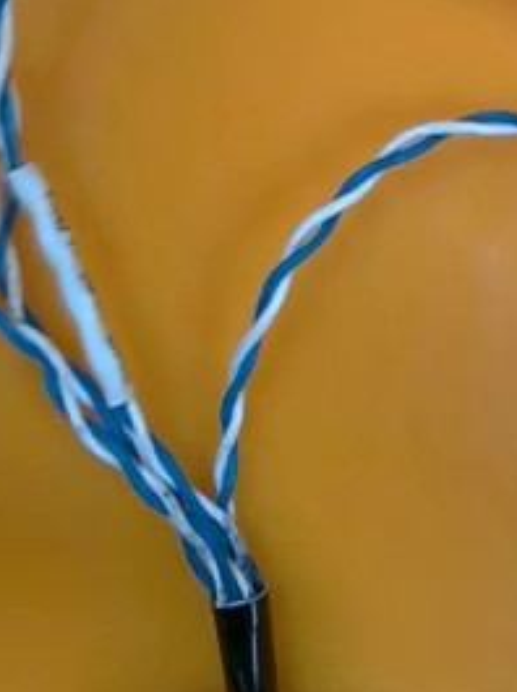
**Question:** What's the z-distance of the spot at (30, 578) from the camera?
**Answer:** That's 0.110 m.

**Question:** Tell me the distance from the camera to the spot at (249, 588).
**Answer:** I'd say 0.111 m.

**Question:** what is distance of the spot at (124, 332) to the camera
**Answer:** Maybe 0.106 m.

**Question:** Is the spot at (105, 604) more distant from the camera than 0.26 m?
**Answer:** No.

